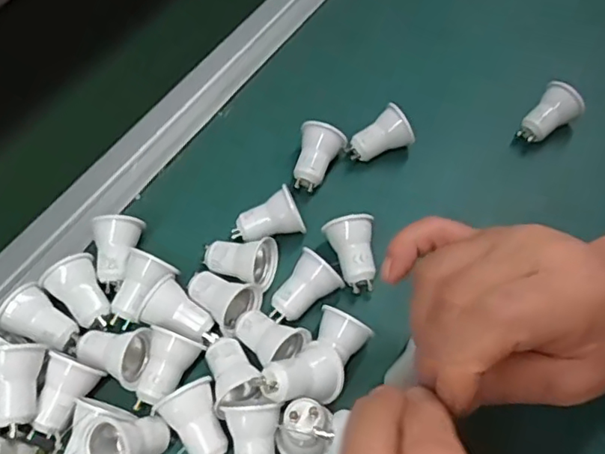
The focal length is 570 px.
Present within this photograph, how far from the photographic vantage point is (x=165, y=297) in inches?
13.44

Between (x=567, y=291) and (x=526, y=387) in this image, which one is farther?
(x=526, y=387)

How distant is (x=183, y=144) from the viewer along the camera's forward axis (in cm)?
44.3

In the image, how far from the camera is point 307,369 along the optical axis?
0.995 ft

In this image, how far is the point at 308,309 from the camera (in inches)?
13.55

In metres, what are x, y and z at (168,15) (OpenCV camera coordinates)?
(-0.211, -0.333, 0.901)

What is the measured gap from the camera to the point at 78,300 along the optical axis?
34.5 centimetres

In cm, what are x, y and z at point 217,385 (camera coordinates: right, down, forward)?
(-4.6, 8.7, 31.2)

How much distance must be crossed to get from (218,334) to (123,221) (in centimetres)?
9.4

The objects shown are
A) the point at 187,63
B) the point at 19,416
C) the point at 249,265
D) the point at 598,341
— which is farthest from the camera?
the point at 187,63

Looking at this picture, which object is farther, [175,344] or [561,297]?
[175,344]

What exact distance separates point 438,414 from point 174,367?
16.6 cm

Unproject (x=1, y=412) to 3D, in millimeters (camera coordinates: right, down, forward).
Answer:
(-152, 94, 292)

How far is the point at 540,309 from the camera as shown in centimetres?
20.0

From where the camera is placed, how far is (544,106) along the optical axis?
409 mm

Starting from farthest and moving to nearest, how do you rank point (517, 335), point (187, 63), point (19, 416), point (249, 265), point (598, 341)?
point (187, 63)
point (249, 265)
point (19, 416)
point (598, 341)
point (517, 335)

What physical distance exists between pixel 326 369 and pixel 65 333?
0.510ft

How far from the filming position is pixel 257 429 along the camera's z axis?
0.962 ft

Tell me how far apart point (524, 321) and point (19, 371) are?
9.95 inches

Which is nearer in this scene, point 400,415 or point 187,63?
point 400,415

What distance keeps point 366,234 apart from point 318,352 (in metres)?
0.08

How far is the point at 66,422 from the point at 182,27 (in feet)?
2.46

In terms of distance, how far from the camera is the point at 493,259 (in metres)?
0.23
